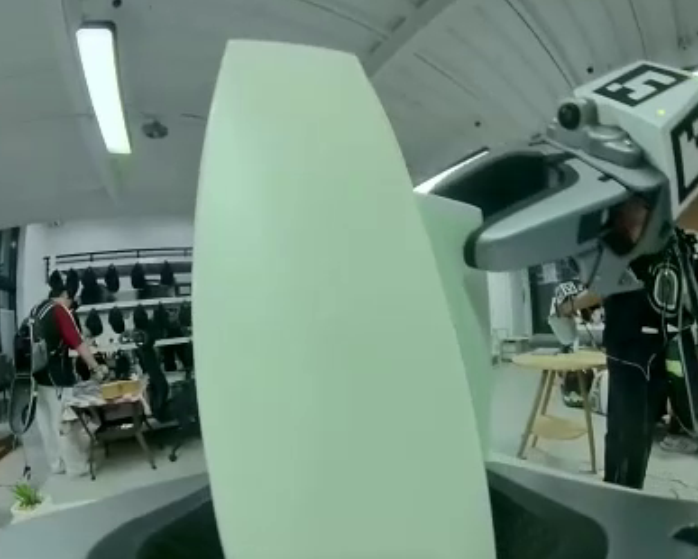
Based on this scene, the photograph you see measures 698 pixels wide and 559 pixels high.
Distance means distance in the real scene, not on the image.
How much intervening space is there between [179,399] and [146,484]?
835 mm

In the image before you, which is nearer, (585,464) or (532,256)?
(532,256)

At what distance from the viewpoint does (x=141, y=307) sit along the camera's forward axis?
7.601 feet

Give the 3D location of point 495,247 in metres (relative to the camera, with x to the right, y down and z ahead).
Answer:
(0.069, -0.017, 0.123)

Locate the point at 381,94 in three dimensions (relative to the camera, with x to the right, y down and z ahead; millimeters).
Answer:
(267, -1598, 2192)

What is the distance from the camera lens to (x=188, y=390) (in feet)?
7.339

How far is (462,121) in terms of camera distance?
8.267ft

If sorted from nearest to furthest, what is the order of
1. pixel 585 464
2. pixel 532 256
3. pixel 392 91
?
pixel 532 256 < pixel 585 464 < pixel 392 91

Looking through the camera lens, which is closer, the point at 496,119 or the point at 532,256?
the point at 532,256

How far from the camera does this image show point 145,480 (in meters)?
1.373

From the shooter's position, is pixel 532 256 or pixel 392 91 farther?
pixel 392 91

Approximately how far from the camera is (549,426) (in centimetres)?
136.9

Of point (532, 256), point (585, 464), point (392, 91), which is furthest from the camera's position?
point (392, 91)

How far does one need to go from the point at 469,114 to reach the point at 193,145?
2.672m

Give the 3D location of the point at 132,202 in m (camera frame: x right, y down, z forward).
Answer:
(-2.732, -1.092, 2.993)

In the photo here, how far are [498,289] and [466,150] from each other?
9.009ft

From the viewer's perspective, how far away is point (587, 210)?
0.372ft

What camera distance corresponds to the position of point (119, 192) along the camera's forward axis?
2694mm

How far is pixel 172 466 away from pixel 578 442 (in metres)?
3.179

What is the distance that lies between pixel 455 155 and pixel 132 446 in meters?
4.721

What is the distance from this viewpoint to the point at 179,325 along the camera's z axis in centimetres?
254.7

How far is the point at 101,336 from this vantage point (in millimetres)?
2101

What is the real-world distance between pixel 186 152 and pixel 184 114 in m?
0.584
